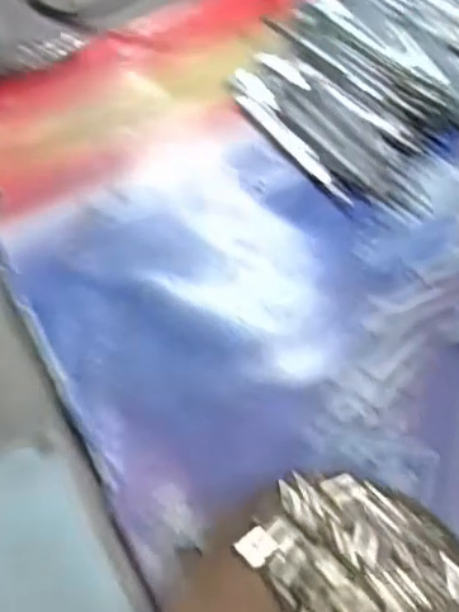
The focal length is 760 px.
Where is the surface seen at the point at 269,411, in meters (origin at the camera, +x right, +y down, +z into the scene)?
(0.017, 0.043, 0.331)

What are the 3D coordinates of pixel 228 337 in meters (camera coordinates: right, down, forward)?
(0.000, 0.013, 0.347)

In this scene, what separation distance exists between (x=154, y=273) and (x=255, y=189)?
0.070m

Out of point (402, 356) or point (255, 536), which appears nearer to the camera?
point (255, 536)

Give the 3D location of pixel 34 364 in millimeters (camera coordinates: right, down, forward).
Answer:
(-83, 24, 334)

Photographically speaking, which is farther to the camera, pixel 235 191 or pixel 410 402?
pixel 235 191

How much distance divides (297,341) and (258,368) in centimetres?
2.2

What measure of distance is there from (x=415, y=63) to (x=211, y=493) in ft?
0.817

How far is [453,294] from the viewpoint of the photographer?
0.364 metres

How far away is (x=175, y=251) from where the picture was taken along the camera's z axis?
0.367m

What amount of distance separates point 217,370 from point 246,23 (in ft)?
0.697

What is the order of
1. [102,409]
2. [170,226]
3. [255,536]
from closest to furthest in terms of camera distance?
[255,536], [102,409], [170,226]

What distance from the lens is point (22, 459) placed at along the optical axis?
31.6 centimetres

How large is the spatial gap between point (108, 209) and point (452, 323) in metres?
0.174

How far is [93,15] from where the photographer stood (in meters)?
0.436

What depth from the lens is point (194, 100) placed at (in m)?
0.409

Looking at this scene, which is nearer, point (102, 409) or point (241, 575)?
point (241, 575)

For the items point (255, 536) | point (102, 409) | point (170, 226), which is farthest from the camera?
point (170, 226)

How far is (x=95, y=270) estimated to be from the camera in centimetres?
35.9

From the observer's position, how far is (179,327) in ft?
1.146

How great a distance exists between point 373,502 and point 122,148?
0.212 m

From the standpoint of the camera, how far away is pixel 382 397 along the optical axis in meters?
0.338

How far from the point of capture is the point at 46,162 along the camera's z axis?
387 mm
